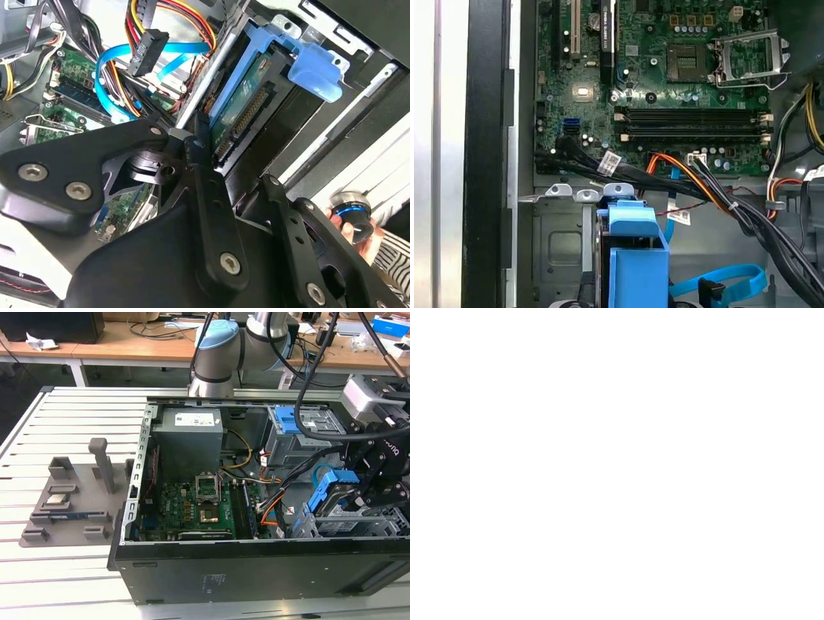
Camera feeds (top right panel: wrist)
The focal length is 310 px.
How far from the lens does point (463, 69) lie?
1.116 ft

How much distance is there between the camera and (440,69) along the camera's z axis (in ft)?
1.112

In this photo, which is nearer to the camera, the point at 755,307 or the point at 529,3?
the point at 529,3

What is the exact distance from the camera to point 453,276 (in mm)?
316

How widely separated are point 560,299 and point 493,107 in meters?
0.233

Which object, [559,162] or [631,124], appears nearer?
[559,162]

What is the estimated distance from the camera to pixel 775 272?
27.7 cm

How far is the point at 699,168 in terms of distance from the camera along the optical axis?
0.950 feet

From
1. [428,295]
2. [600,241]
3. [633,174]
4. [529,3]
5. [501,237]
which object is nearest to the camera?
[600,241]

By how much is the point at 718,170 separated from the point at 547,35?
22.8cm

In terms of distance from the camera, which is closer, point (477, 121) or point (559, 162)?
point (477, 121)

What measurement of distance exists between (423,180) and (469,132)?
0.710ft

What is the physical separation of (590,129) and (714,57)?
6.03 inches

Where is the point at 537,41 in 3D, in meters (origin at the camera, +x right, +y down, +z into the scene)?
(-0.086, -0.119, 0.329)

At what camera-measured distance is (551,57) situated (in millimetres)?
325

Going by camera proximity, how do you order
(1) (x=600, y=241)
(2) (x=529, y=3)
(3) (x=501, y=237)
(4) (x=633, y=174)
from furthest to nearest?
(2) (x=529, y=3) > (4) (x=633, y=174) > (3) (x=501, y=237) > (1) (x=600, y=241)

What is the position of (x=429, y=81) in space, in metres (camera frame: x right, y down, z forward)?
(-0.211, -0.081, 0.337)

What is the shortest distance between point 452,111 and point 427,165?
65 millimetres

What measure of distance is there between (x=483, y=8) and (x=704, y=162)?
21.8 centimetres

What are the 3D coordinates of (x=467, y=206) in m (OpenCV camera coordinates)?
(-0.078, 0.027, 0.156)

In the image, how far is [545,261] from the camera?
0.319 meters

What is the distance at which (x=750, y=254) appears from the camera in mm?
338

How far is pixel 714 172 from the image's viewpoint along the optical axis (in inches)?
12.84
